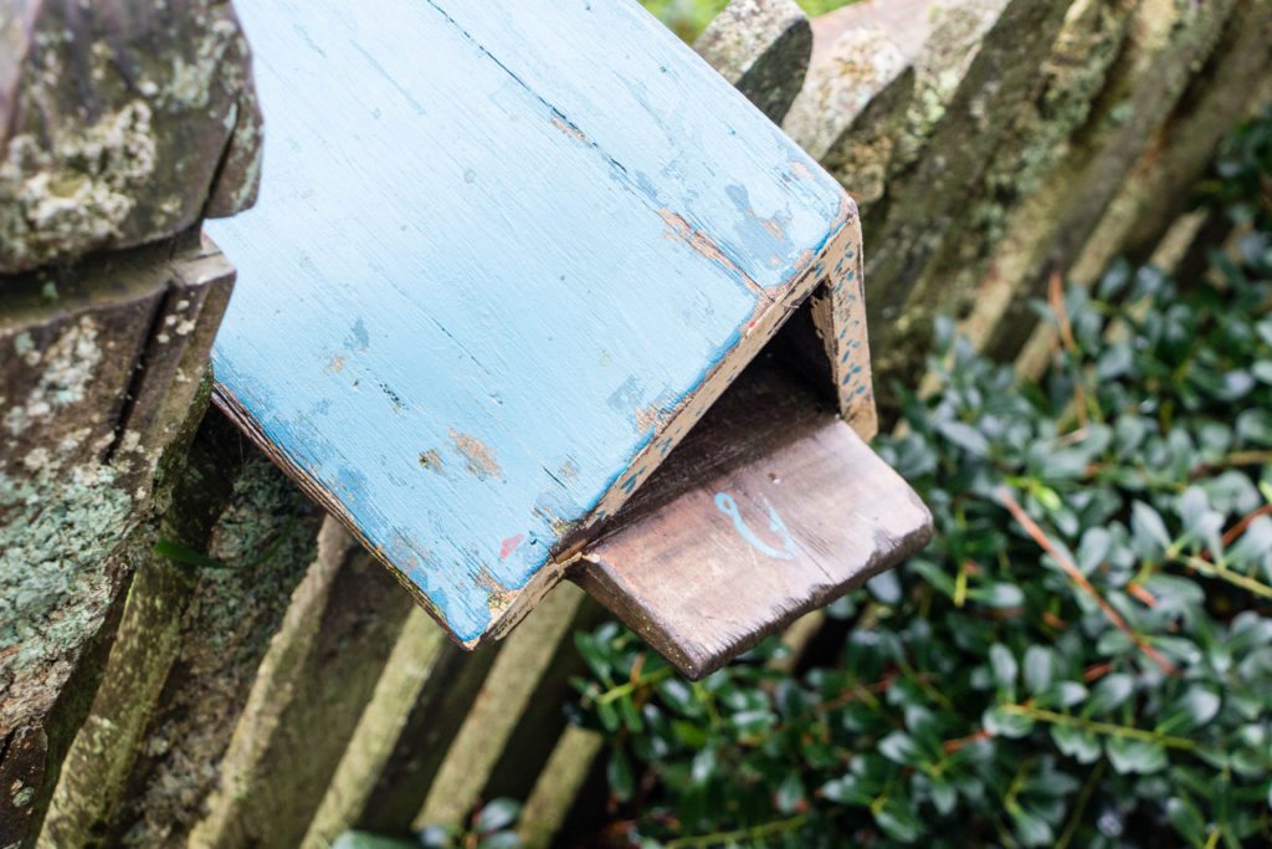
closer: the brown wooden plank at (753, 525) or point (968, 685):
The brown wooden plank at (753, 525)
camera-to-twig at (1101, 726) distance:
94.6 cm
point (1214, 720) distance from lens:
95.8 cm
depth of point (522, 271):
63.3 cm
